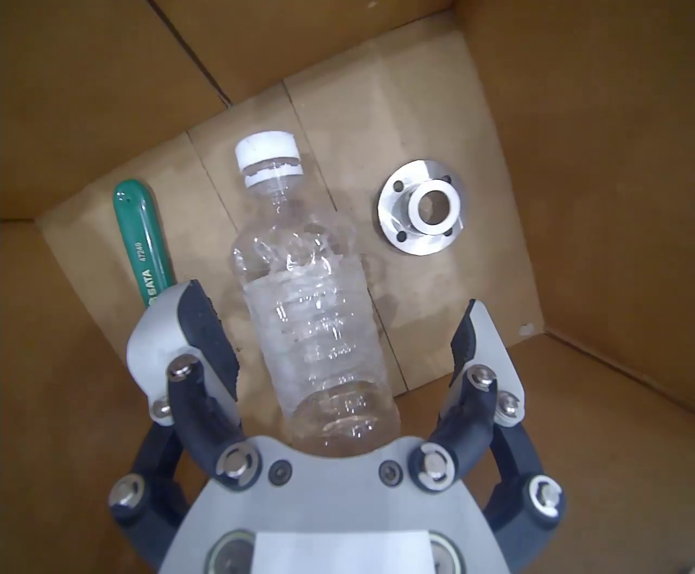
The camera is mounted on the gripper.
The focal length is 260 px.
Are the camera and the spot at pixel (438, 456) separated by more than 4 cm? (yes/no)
Yes.
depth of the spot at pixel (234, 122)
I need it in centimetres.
15 cm.
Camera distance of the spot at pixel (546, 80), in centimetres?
About 11 cm from the camera.
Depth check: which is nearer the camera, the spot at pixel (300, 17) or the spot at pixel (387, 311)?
The closer one is the spot at pixel (300, 17).
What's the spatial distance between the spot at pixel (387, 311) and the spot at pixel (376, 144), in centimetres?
That's roughly 11 cm.
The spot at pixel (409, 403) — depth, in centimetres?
It's roughly 19 cm from the lens.
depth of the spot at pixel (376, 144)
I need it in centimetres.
Roughly 16 cm from the viewpoint.
